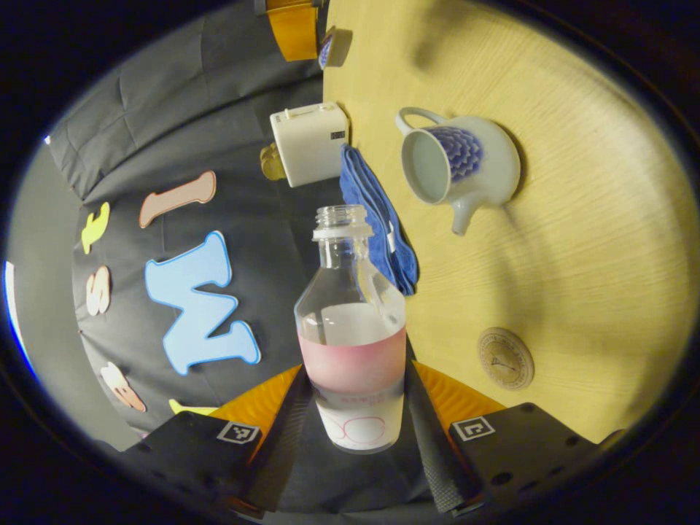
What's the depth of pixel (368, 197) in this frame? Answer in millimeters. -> 433 millimeters
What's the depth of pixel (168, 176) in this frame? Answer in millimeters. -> 565 millimeters
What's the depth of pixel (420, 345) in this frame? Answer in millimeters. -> 503 millimeters
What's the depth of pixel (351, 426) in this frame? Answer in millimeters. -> 106 millimeters
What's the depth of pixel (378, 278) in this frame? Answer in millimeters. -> 112 millimeters
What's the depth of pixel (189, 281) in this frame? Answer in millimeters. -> 508 millimeters
